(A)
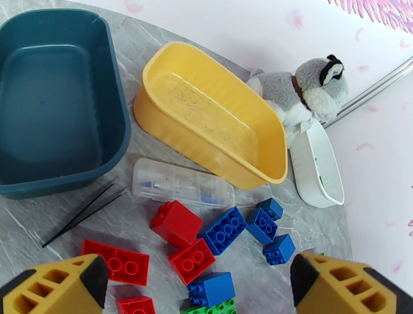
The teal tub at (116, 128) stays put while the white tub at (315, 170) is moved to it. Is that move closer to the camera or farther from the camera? closer
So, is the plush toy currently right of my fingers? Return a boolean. true
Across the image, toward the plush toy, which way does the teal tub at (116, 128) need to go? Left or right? right
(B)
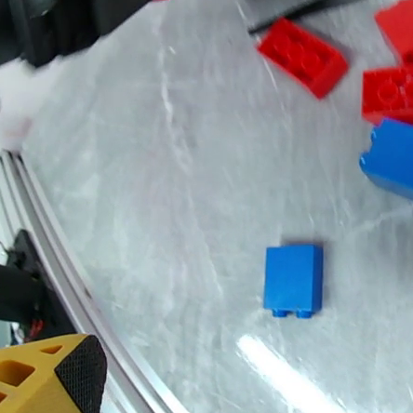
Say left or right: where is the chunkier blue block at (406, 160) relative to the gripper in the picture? right
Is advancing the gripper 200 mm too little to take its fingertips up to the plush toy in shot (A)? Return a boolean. true
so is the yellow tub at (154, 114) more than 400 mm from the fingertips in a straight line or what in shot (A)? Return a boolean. false
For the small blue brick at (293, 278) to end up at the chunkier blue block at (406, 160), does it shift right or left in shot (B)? right
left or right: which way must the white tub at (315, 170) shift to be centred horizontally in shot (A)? left
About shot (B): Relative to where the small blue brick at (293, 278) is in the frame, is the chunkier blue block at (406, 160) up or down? up
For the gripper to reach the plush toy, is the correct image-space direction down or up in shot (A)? up
